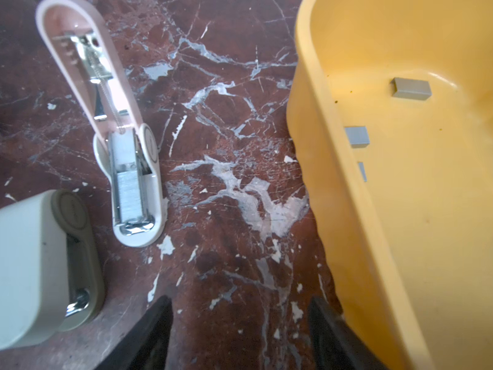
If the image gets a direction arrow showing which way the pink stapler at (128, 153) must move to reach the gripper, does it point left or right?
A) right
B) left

A

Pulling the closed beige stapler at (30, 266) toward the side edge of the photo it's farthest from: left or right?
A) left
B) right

B

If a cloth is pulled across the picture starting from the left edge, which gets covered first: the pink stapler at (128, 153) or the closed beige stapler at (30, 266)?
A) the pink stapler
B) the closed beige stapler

B

